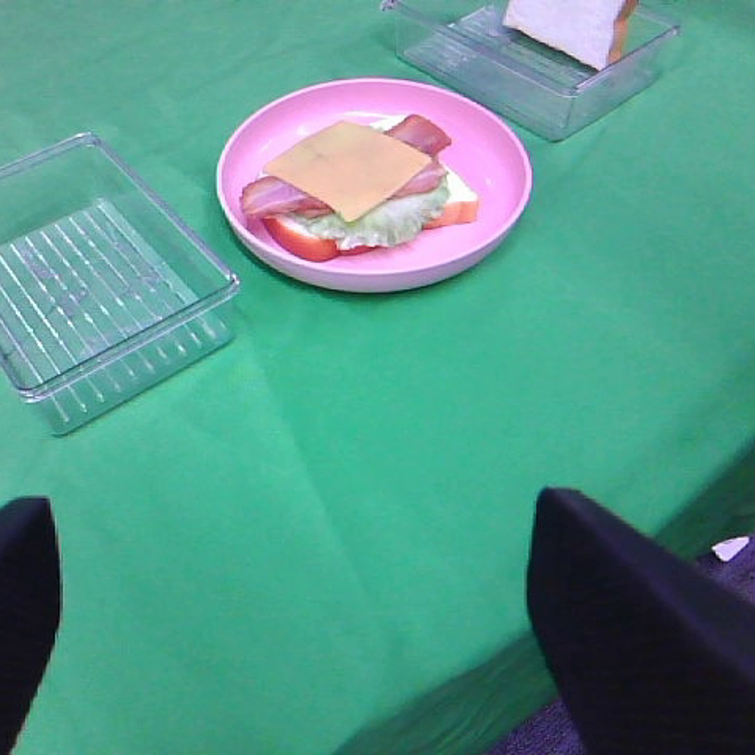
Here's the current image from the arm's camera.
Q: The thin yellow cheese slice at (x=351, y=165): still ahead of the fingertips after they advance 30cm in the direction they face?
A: Yes.
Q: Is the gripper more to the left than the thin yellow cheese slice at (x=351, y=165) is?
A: Yes.
